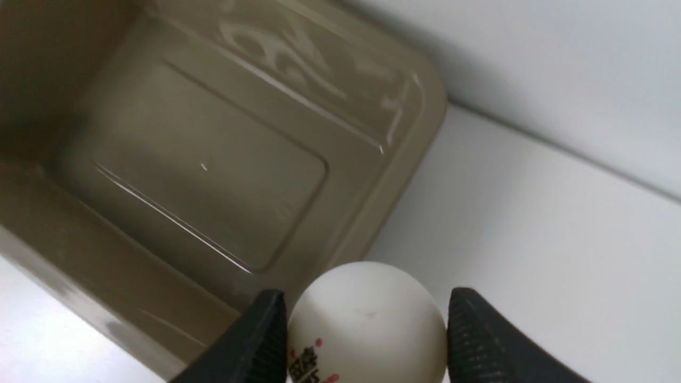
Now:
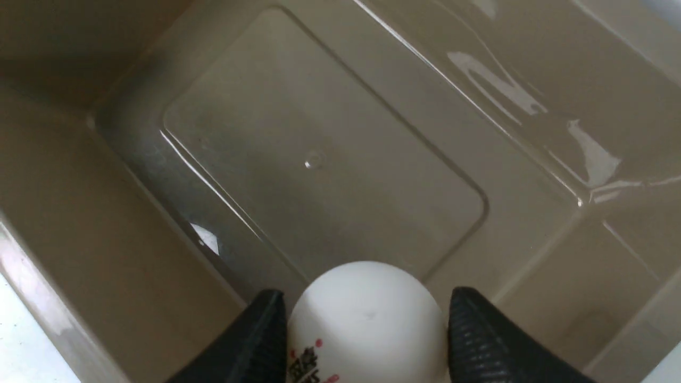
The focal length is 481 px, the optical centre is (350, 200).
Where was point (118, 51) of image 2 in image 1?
[53, 116]
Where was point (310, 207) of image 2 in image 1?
[210, 194]
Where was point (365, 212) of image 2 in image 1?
[249, 189]
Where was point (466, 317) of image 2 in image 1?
on the gripper
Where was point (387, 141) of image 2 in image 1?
[255, 138]
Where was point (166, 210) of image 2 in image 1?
[107, 220]
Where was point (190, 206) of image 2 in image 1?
[124, 213]
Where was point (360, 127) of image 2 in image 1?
[235, 133]
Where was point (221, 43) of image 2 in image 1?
[127, 97]
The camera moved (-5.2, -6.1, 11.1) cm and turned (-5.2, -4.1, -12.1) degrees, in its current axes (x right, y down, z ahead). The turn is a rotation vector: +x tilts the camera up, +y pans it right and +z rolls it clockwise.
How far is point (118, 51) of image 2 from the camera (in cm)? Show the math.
Same point in image 1: (53, 116)
Lens distortion: small
Without the rotation = (53, 116) rotated by (5.2, 4.1, 12.1) degrees = (120, 18)
Shift in y = 18 - 51 = -33 px
Pixels from centre = 18 - 200 = -182 px
Depth = (focal length × move down - pixels from centre × move ahead) / shift = (481 × (-6.1) - (-182) × 11.1) / (-33) = (-2934.1 - (-2020.2)) / (-33) = -913.9 / (-33) = 27.7 cm
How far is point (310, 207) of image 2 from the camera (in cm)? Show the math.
Same point in image 1: (210, 194)
Lens distortion: small
Without the rotation = (210, 194) rotated by (5.2, 4.1, 12.1) degrees = (254, 126)
Shift in y = 126 - 207 = -81 px
Pixels from centre = 126 - 200 = -74 px
Depth = (focal length × move down - pixels from centre × move ahead) / shift = (481 × (-6.1) - (-74) × 11.1) / (-81) = (-2934.1 - (-821.4)) / (-81) = -2112.7 / (-81) = 26.1 cm
